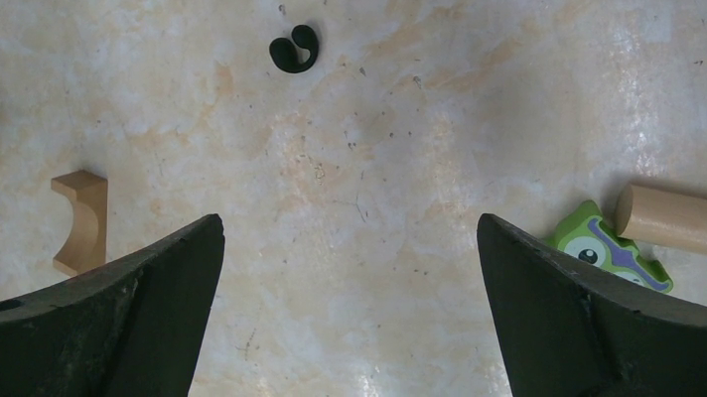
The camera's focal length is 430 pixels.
To be level with the black earbud near <283, 52>, the gripper must still advance 111 millimeters.
Taken left-right from the claw, the black earbud near <283, 52> is located 37 millimeters to the left.
